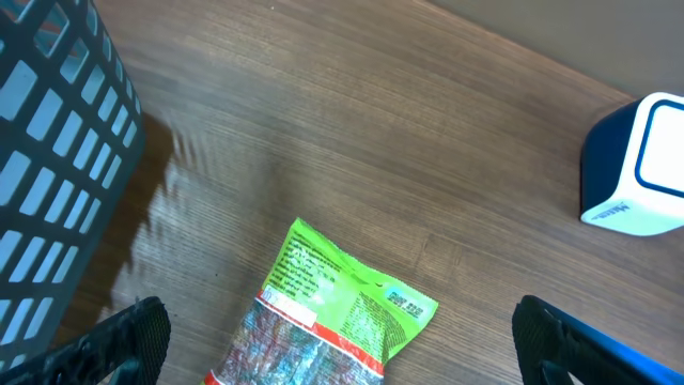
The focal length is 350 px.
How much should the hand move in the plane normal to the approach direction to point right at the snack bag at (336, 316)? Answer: left 0.4 cm, down 13.3 cm
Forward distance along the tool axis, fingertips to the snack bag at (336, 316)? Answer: about 13.1 cm
